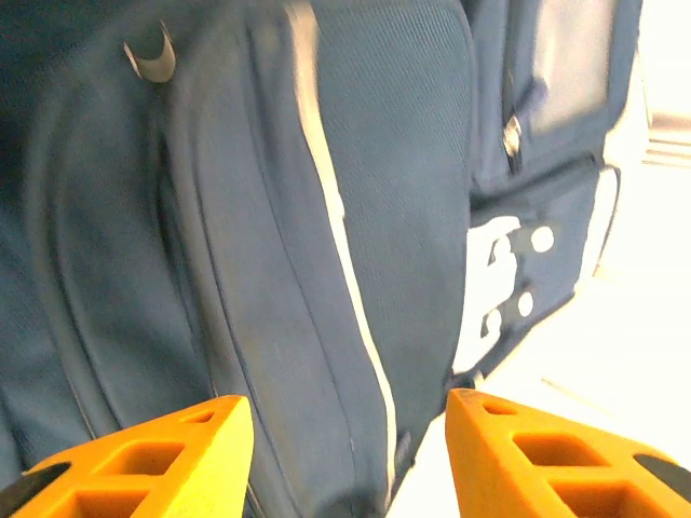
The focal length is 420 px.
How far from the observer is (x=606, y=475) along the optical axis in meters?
0.059

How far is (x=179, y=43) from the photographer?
0.119 meters

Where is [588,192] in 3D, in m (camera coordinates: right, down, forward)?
(0.190, -0.049, 0.319)

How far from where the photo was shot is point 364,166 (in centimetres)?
17.0

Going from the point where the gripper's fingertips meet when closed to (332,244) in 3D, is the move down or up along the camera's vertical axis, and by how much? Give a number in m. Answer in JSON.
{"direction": "up", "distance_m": 0.039}

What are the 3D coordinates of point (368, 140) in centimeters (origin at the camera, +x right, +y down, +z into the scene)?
(1.1, -4.6, 16.7)

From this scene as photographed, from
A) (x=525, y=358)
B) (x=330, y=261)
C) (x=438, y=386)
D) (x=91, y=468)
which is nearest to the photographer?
(x=91, y=468)

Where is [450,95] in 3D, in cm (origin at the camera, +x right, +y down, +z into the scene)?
(4.9, -7.1, 18.6)

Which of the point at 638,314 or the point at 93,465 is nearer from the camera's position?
the point at 93,465

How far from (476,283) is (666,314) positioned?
641mm

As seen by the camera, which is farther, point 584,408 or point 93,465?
point 584,408

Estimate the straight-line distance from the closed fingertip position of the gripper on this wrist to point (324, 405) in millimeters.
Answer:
104

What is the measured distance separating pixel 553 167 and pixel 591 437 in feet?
0.839

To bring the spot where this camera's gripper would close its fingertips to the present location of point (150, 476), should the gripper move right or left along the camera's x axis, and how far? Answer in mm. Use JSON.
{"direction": "left", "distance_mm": 29}

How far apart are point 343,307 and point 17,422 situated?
0.139m

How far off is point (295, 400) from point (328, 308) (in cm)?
4.2

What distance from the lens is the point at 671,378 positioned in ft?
2.194

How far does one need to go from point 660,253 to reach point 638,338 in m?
0.154

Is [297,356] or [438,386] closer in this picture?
[297,356]

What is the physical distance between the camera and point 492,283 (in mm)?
273

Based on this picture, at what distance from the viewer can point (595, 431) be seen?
70mm

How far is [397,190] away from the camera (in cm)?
18.5

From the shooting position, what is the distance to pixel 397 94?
0.547 feet

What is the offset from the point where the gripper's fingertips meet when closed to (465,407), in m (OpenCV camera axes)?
(0.023, -0.005, -0.014)

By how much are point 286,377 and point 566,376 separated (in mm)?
748

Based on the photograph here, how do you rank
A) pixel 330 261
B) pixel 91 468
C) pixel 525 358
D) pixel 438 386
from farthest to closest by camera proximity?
pixel 525 358 > pixel 438 386 > pixel 330 261 > pixel 91 468

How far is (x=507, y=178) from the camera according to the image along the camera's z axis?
250mm
